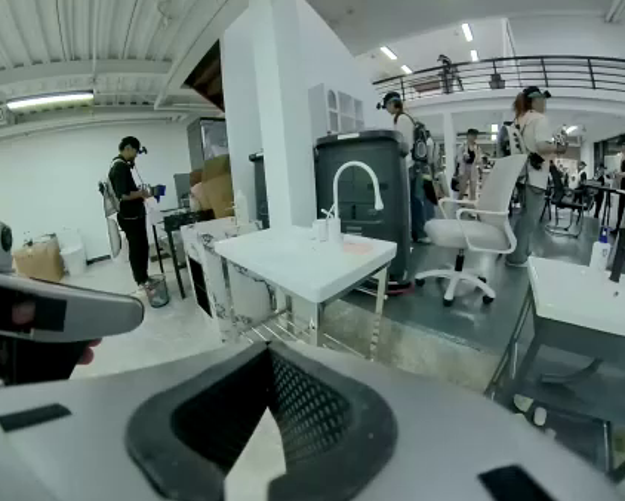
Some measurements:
**Need the farther of pixel (x=471, y=271) and pixel (x=171, y=317) from the camera.**
pixel (x=171, y=317)

**Need the farther of pixel (x=107, y=67) and pixel (x=291, y=266) from the camera.**
pixel (x=107, y=67)

**Need the farther of pixel (x=101, y=240) and pixel (x=433, y=73) from the camera.**
pixel (x=433, y=73)

**Has pixel (x=225, y=48) got more than 3 ft of space between it and the camera? Reply YES or NO.**
YES

